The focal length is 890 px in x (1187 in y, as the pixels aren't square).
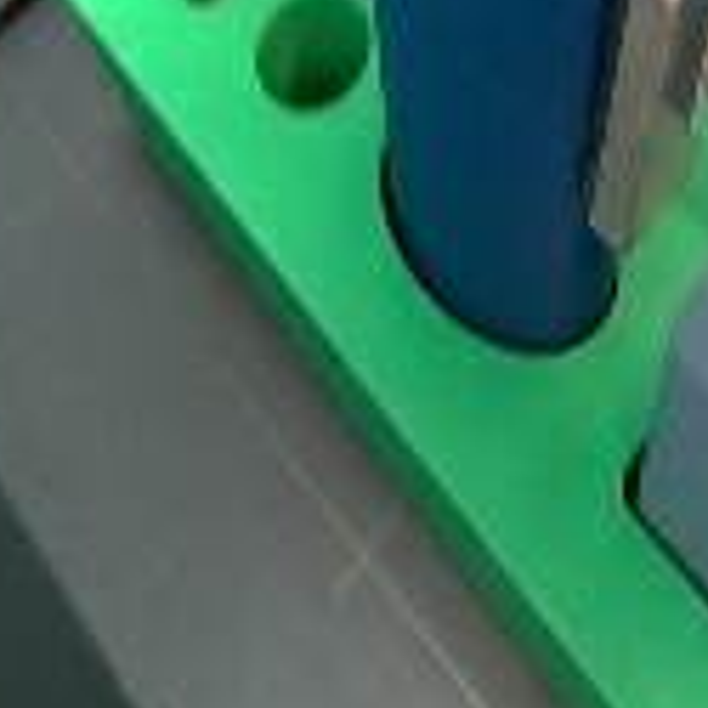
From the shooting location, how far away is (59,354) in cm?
24.4

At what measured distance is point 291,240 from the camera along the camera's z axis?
0.575 ft

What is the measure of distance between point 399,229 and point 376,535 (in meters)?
0.062

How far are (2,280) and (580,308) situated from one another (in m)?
0.168

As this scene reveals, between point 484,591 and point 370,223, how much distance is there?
65 millimetres

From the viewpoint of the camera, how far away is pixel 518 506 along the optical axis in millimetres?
150

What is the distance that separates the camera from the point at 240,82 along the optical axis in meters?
0.190

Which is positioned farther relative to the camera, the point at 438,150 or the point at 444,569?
the point at 444,569

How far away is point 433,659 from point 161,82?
4.40 inches

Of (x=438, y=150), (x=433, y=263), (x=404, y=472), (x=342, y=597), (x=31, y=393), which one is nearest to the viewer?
(x=438, y=150)

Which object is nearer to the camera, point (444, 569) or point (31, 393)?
point (444, 569)

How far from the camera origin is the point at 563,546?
147mm

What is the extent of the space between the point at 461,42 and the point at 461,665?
0.114 m

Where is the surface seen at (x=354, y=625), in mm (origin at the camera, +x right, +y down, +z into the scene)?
(1, 46, 206)

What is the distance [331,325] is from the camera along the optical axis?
16.7 cm

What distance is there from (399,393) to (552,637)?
4.1 centimetres

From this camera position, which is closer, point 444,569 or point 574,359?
point 574,359

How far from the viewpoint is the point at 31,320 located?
24.9 centimetres

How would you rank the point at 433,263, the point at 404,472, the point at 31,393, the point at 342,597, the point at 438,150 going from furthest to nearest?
the point at 31,393 > the point at 342,597 > the point at 404,472 > the point at 433,263 > the point at 438,150

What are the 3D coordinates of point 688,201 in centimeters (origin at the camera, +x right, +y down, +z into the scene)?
(6.6, -2.2, 16.8)

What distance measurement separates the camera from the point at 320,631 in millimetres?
207

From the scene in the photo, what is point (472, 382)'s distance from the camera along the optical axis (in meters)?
0.159

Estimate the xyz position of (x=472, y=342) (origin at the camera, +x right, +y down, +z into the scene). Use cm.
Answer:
(2.2, -0.2, 16.2)
